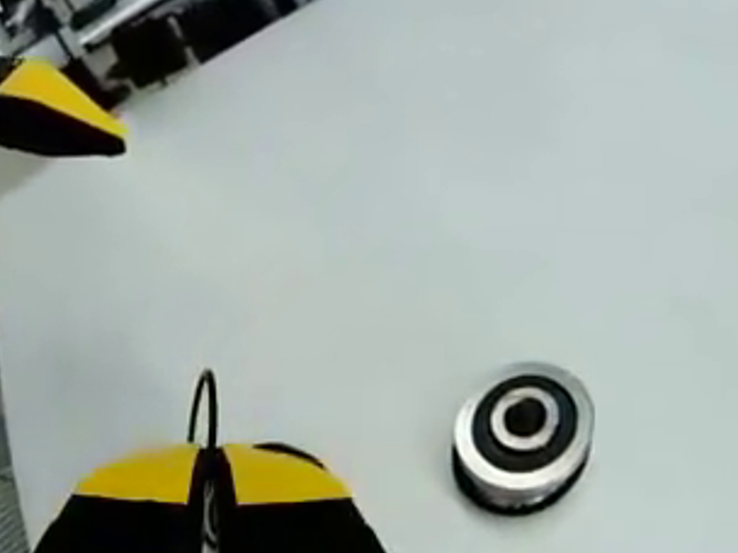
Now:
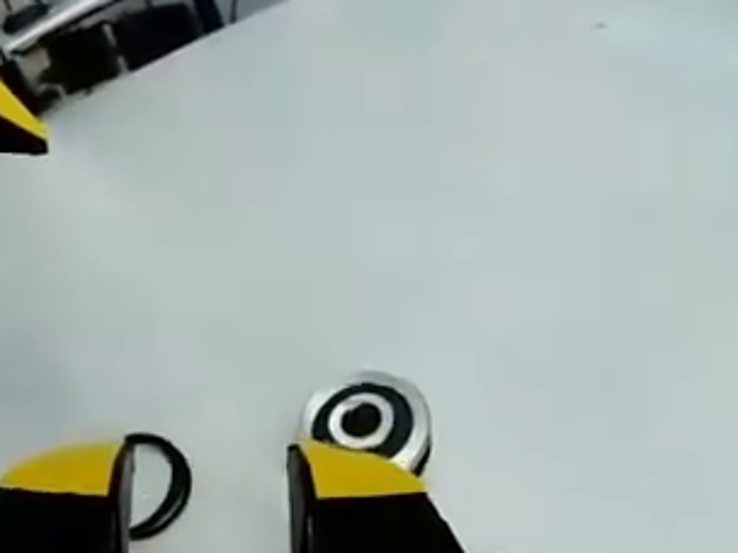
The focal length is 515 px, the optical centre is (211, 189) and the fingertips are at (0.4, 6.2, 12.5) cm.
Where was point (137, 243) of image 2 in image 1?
[236, 238]
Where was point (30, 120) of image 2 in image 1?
[103, 117]
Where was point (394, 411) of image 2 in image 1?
[559, 407]
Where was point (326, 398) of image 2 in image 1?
[484, 393]
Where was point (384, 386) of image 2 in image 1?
[547, 379]
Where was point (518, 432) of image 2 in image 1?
[676, 424]
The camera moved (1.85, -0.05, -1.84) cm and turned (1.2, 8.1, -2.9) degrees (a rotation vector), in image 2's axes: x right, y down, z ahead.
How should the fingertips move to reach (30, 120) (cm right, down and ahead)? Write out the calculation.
In image 1: (103, 117)
Lens distortion: too large to triangulate
Depth by eye ≈ 17.0 cm
Right of the camera ≈ -6.3 cm
Down from the camera ≈ -2.4 cm
From the fingertips = (right, down, depth) - fingertips = (-6.3, -2.4, 17.0) - (0.4, 6.2, 12.5) = (-6.7, -8.6, 4.5) cm
Between the fingers? no
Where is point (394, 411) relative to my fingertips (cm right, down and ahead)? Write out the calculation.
In image 1: (559, 407)
Lens distortion: too large to triangulate
Depth by eye ≈ 13.9 cm
Right of the camera ≈ 5.6 cm
Down from the camera ≈ 6.7 cm
From the fingertips = (right, down, depth) - fingertips = (5.6, 6.7, 13.9) - (0.4, 6.2, 12.5) = (5.2, 0.5, 1.4) cm
Between the fingers? no
